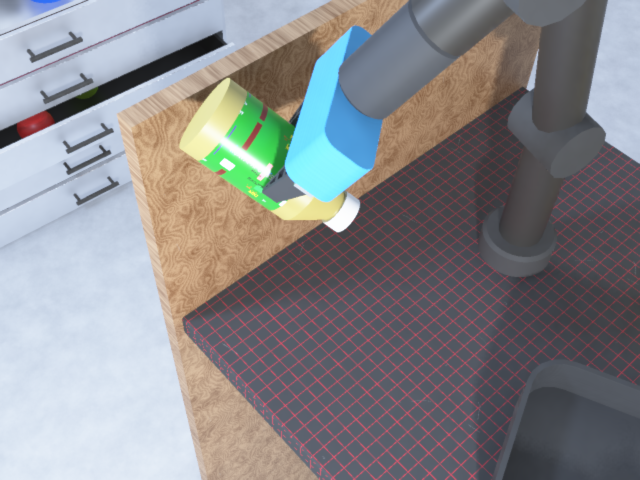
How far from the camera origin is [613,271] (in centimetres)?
89.0

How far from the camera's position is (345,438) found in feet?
2.500

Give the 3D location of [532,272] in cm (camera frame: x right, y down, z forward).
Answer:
(22.9, 3.5, 87.4)

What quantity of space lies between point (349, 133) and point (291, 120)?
0.113 metres

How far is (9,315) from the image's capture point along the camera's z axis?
1.817m

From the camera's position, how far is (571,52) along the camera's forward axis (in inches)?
25.40

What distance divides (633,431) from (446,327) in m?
0.202

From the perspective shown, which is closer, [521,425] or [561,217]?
[521,425]

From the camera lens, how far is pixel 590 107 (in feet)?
7.507

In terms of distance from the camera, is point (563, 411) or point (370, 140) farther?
point (563, 411)

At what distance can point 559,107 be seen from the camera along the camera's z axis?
70.0 cm

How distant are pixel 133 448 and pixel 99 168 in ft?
2.277

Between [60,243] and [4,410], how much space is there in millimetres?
437

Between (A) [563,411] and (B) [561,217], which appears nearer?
(A) [563,411]

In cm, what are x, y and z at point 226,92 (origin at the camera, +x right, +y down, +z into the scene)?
(-6.4, -10.1, 55.8)

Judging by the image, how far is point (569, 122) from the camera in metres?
0.716

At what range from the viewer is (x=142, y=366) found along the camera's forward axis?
1.747 metres

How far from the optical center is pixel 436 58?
19.27 inches

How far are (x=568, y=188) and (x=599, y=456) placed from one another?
33.8 cm

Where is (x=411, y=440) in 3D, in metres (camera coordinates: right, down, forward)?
(0.086, 0.188, 0.763)

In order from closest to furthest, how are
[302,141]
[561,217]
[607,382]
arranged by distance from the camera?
[302,141] < [607,382] < [561,217]

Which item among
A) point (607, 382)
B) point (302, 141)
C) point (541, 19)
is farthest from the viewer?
point (607, 382)

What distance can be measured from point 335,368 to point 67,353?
111.4 cm
